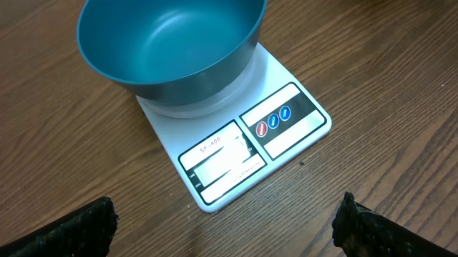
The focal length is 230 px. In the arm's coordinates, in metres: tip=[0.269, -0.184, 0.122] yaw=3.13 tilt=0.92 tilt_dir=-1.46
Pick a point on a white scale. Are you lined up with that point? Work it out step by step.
White scale: pixel (231, 135)
Going straight down, the gripper lands at: (249, 228)
Error right in the picture ≈ -0.014 m
Error up in the picture ≈ 0.083 m
Picture right, in the arm's axes = (cos(yaw), sin(yaw)) = (cos(3.13), sin(3.13)) = (-1.000, 0.012)
Picture up, in the arm's axes = (-sin(yaw), cos(yaw)) = (-0.012, -1.000)
Move = error right × picture right + error up × picture up = -0.014 × (-1.000, 0.012) + 0.083 × (-0.012, -1.000) = (0.013, -0.083) m
New position = tip + move = (0.269, -0.184) + (0.013, -0.083) = (0.282, -0.267) m
Distance to move = √(0.013² + (-0.083)²) = 0.084 m
Lined up (within 0.02 m)? 0.084 ≥ 0.02, so no
